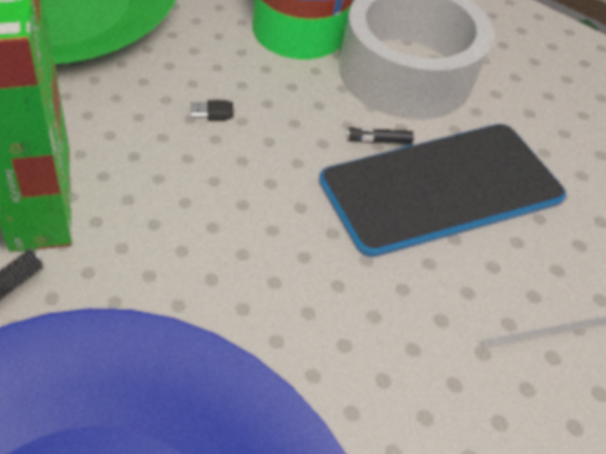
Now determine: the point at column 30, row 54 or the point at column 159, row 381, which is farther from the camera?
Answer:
the point at column 159, row 381
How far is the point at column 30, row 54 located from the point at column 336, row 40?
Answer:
approximately 29.7 cm
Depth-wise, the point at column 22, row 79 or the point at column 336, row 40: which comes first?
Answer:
the point at column 22, row 79
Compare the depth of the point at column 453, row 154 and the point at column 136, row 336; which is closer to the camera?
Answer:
the point at column 136, row 336
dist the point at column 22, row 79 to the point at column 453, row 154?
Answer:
approximately 29.6 cm
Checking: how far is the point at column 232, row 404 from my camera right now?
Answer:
approximately 36.5 cm
